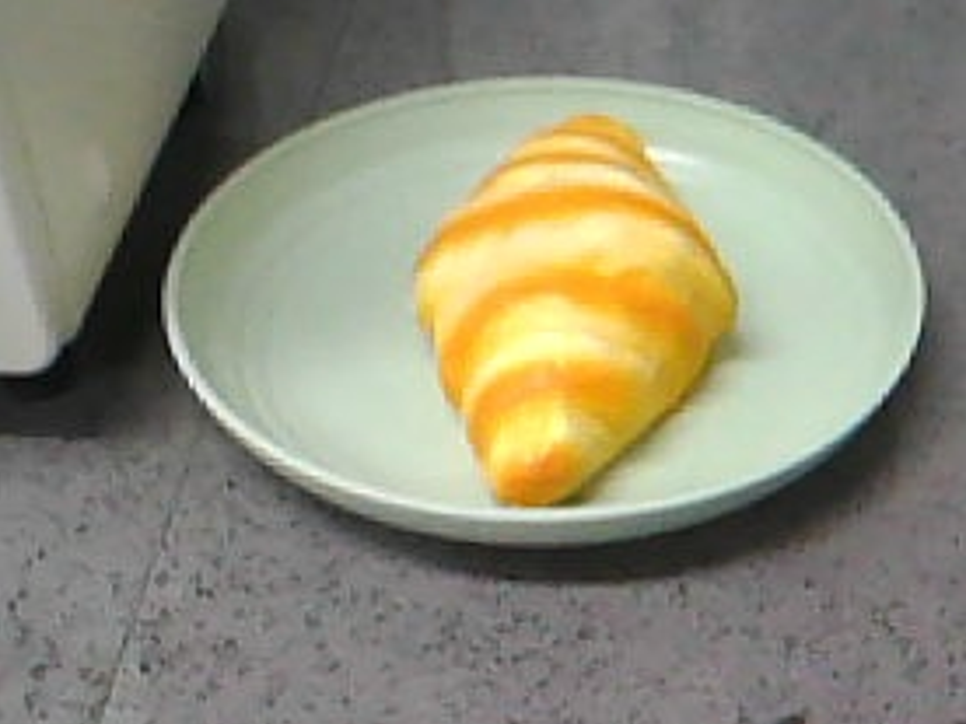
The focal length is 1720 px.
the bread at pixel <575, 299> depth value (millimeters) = 417
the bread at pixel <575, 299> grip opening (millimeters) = 78
